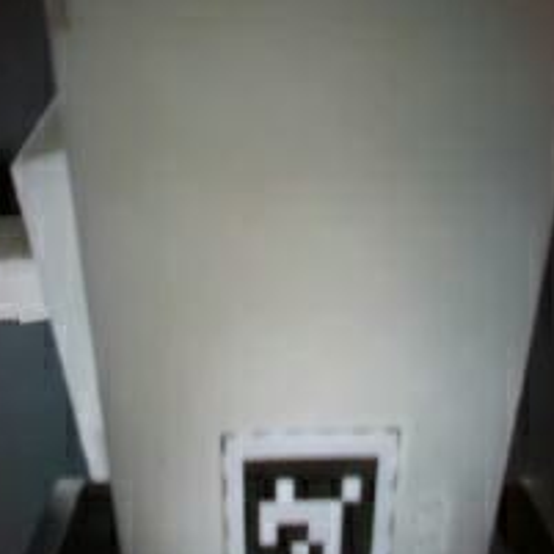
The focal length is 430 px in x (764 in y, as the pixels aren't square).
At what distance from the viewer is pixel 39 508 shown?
0.309 m

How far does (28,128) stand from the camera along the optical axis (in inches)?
9.08

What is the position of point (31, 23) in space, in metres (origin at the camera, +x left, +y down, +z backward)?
(0.122, -0.071, -0.216)

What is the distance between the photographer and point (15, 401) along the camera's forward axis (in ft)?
0.920

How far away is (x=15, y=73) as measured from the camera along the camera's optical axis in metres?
0.222

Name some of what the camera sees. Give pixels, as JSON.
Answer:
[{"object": "panel", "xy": [288, 249]}]

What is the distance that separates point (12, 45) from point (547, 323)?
0.324 m

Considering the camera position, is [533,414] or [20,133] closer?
[20,133]

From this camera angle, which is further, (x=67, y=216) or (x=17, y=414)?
(x=17, y=414)

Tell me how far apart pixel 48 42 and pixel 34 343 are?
0.108 metres

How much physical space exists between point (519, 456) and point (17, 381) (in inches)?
13.46

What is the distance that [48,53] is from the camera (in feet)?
0.724

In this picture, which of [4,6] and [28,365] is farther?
[28,365]

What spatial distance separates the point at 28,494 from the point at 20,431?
0.108 feet

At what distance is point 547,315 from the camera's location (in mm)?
281

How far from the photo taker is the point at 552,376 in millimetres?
295

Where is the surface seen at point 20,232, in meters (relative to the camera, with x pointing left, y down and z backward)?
(0.138, -0.013, -0.232)

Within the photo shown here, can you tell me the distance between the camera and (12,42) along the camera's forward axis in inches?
8.57
